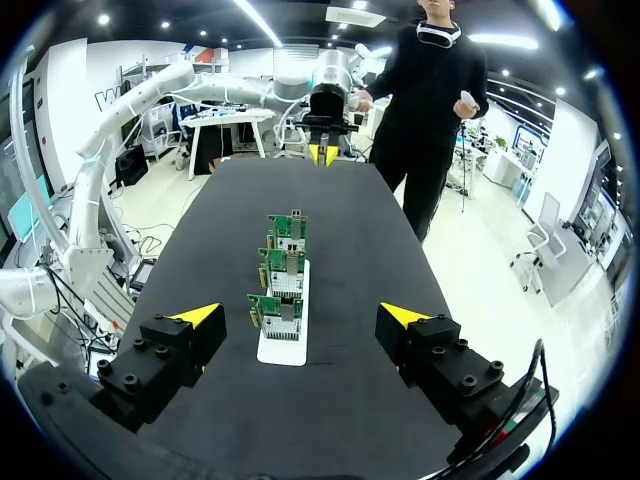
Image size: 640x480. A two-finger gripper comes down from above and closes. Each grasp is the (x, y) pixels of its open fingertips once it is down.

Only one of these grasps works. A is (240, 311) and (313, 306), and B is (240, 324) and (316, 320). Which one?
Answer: A

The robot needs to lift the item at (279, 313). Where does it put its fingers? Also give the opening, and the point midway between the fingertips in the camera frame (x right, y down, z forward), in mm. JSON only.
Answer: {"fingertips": [[243, 309], [311, 311]], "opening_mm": 83, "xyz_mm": [-38, 92, 239]}

